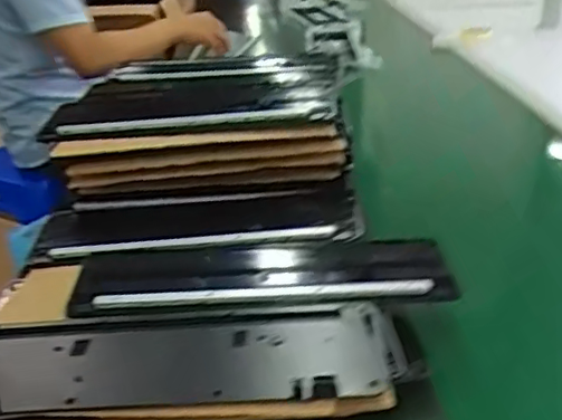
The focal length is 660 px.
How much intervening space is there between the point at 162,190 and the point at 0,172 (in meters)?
0.917

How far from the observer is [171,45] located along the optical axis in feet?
4.648

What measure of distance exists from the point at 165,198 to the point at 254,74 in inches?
10.28

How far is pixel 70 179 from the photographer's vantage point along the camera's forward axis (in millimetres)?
759

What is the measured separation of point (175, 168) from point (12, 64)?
2.563 ft

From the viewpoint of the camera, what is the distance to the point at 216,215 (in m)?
0.789

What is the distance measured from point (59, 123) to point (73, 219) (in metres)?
0.119

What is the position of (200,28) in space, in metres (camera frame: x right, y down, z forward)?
(-0.170, -0.385, 1.394)

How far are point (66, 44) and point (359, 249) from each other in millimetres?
888

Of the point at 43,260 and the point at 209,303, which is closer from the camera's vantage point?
the point at 209,303

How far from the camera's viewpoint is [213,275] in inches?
24.74

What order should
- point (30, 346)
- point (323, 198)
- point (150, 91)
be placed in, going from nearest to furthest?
point (30, 346) < point (323, 198) < point (150, 91)

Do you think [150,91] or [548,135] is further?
[548,135]

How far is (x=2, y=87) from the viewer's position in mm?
1417

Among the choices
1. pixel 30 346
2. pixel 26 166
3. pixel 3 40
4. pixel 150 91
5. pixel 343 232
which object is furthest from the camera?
pixel 26 166

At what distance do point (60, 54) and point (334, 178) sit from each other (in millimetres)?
786

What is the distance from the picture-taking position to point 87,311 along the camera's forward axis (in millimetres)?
586

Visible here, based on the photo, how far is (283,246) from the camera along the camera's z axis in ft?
2.233

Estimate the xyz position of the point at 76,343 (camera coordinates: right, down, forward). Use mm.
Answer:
(-171, 112, 553)

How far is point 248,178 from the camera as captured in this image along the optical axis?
30.82 inches

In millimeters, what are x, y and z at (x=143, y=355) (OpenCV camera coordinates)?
(-112, 119, 540)

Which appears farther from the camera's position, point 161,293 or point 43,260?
point 43,260

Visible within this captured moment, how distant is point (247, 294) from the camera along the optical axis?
23.35 inches
